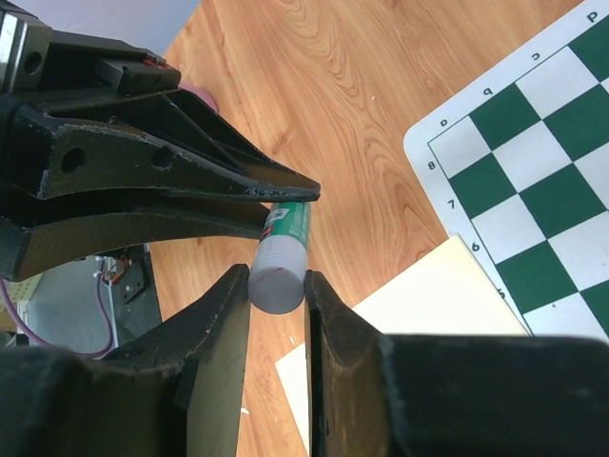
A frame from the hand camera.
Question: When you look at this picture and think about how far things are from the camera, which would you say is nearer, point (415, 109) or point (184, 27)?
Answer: point (415, 109)

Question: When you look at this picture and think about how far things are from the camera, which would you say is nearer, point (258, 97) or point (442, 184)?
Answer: point (442, 184)

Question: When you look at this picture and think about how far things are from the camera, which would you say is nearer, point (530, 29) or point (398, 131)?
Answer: point (530, 29)

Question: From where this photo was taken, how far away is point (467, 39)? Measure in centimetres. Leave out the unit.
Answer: 32.7

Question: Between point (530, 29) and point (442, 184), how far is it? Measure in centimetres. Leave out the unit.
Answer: 12.6

